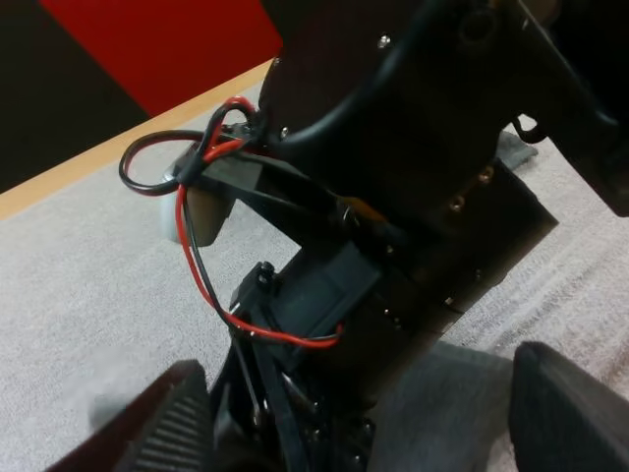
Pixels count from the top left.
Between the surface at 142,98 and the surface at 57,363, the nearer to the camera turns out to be the surface at 57,363.
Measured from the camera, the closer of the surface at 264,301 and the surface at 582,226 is the surface at 264,301.
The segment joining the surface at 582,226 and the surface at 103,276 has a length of 447 millimeters.
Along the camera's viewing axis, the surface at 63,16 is 853 millimeters out.
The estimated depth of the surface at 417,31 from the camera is 143 millimeters.
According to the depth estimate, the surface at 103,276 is 556 millimeters from the camera.
